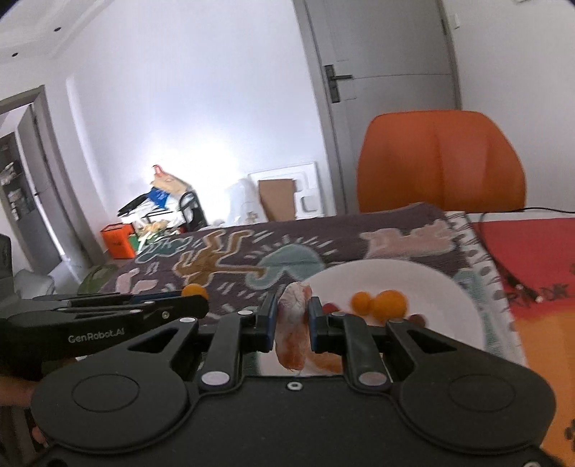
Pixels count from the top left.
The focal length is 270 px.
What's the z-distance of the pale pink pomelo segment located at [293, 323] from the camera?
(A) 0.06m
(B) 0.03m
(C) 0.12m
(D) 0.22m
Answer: C
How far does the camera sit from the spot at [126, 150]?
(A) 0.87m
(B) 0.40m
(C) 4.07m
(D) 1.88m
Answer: D
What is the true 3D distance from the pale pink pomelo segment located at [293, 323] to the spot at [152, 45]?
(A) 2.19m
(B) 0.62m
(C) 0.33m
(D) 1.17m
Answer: A
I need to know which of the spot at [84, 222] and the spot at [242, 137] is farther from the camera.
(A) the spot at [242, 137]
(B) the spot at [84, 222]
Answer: B
